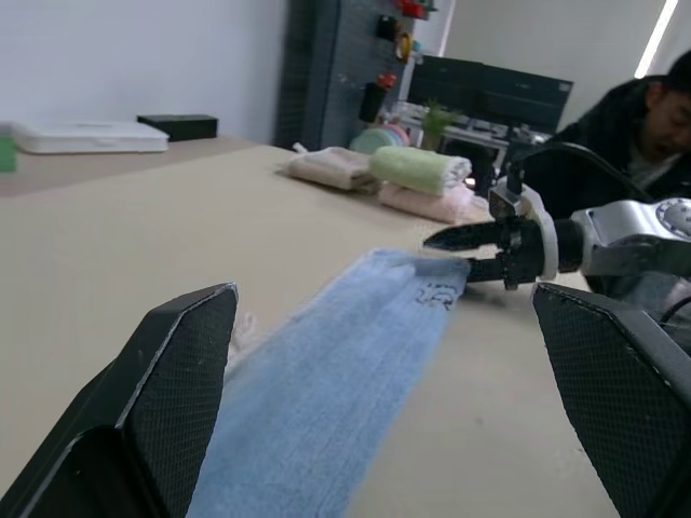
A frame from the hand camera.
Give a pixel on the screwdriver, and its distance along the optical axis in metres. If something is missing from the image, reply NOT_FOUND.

NOT_FOUND

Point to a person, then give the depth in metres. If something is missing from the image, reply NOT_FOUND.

(636,109), 0.903 m

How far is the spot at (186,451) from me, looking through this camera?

0.072 m

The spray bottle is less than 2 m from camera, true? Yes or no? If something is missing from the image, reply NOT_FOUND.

NOT_FOUND

